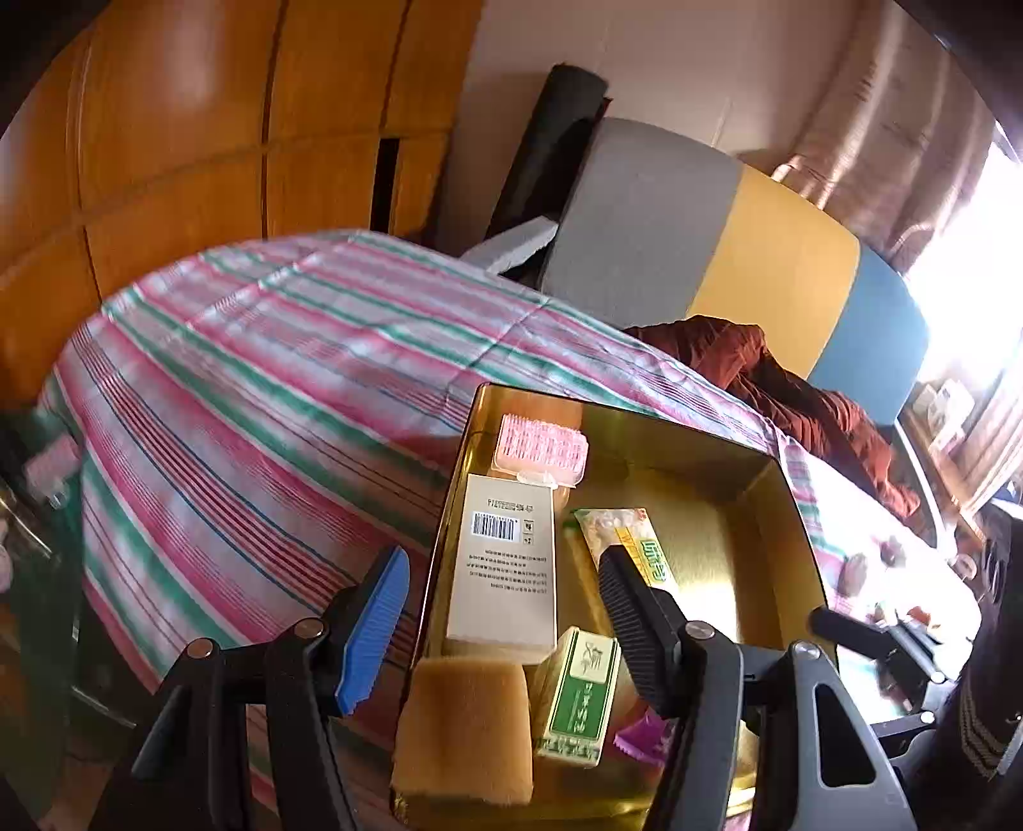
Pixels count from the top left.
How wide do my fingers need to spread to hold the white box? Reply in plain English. Close to 1.9 in.
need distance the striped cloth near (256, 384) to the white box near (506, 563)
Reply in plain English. Around 10.6 in.
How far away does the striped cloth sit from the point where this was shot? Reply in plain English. 11.6 in from the camera.
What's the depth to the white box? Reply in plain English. 7.1 in from the camera.
